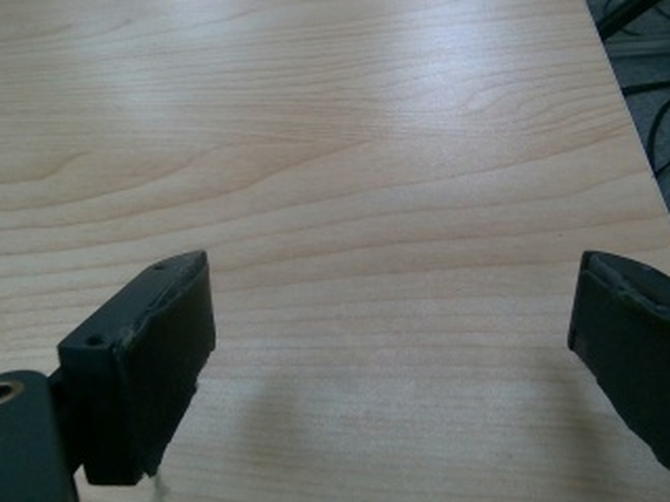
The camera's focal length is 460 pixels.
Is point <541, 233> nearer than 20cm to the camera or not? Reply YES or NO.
YES
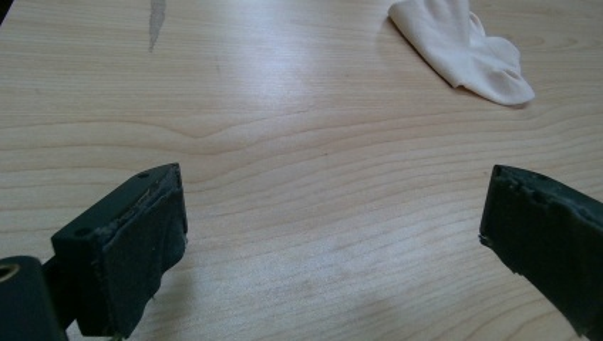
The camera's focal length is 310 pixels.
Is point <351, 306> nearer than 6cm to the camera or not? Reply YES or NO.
NO
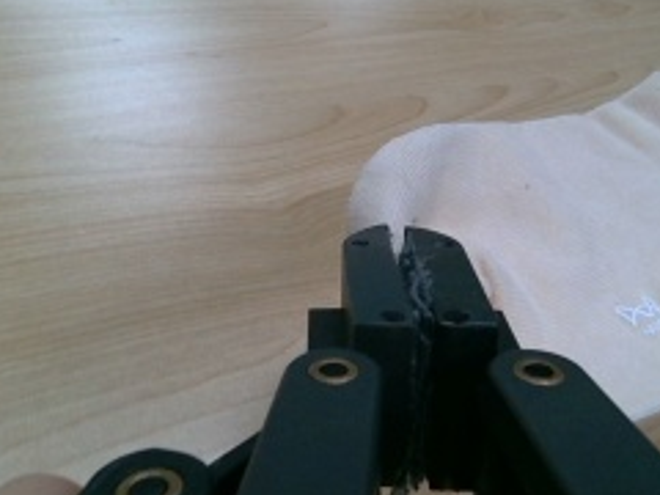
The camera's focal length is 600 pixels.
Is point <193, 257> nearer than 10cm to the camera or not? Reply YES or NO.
NO
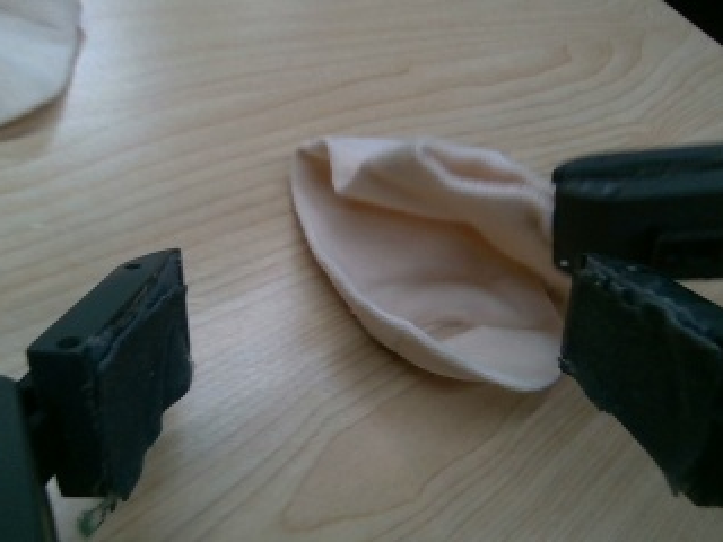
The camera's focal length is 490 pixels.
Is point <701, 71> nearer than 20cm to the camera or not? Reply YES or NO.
NO
